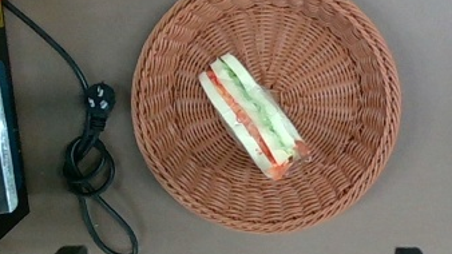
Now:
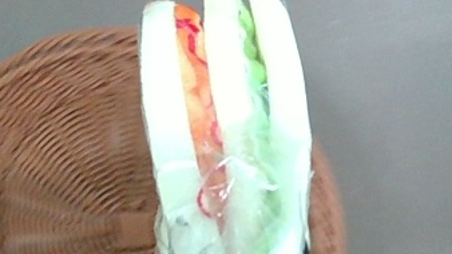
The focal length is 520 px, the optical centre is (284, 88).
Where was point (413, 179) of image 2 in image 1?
[441, 87]
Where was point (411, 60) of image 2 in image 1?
[451, 11]
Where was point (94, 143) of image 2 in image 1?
[243, 43]
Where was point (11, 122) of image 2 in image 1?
[195, 24]
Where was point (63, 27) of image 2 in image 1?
out of view
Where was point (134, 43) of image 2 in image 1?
out of view
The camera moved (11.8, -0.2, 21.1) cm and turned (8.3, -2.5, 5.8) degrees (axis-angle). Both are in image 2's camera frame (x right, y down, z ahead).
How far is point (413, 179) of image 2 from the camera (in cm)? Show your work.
Same point in image 1: (441, 87)
Lens distortion: small
With the camera's turn undone = (441, 87) rotated by (-8.3, 2.5, -5.8) degrees = (470, 146)
Shift in x = 470 - 413 = 57 px
Pixels from centre = 470 - 284 = 186 px
Depth = (focal length · move right - pixels from centre · move ahead) / shift = (520 · 11.8 - 186 · 21.1) / 57 = (6136 - 3924.6) / 57 = 2211.4 / 57 = 38.8 cm
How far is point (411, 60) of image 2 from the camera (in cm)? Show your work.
Same point in image 1: (451, 11)
Lens distortion: small
With the camera's turn undone = (451, 11) rotated by (-8.3, 2.5, -5.8) degrees = (469, 69)
Shift in x = 469 - 411 = 58 px
Pixels from centre = 469 - 284 = 185 px
Depth = (focal length · move right - pixels from centre · move ahead) / shift = (520 · 11.8 - 185 · 21.1) / 58 = (6136 - 3903.5) / 58 = 2232.5 / 58 = 38.5 cm
